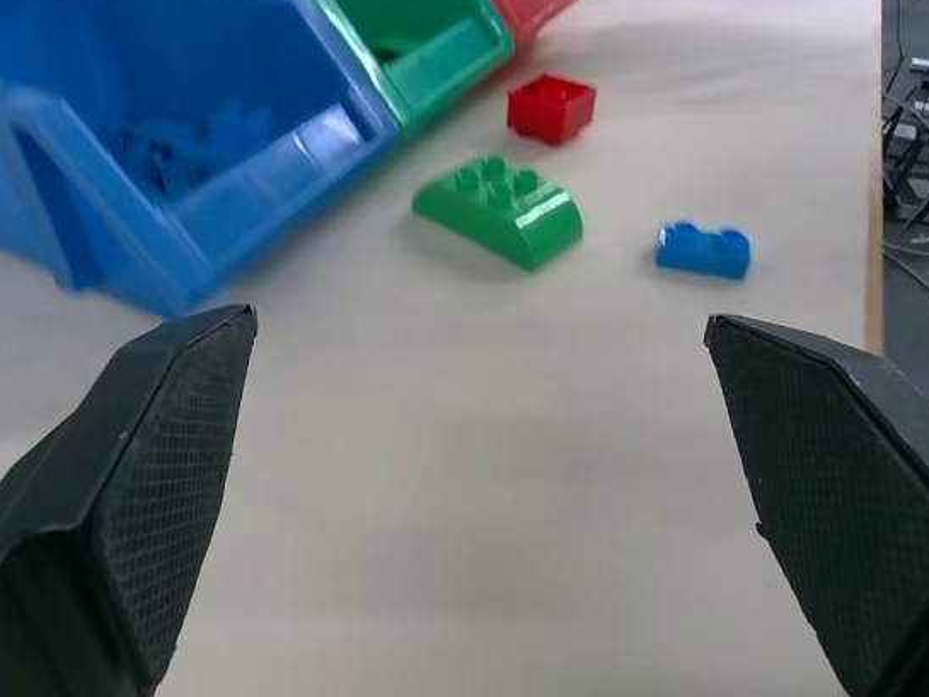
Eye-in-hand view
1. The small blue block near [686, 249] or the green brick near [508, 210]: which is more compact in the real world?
small blue block
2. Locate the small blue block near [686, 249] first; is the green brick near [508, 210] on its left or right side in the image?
left
